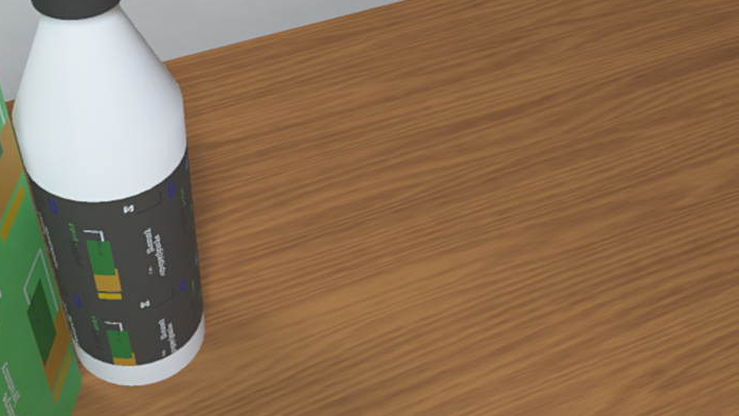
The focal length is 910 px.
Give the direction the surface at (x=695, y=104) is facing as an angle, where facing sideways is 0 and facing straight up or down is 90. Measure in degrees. About 90°.
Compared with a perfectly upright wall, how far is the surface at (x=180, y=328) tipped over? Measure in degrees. About 0°.
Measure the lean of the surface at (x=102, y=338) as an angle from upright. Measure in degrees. About 0°.
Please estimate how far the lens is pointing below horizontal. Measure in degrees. About 45°.
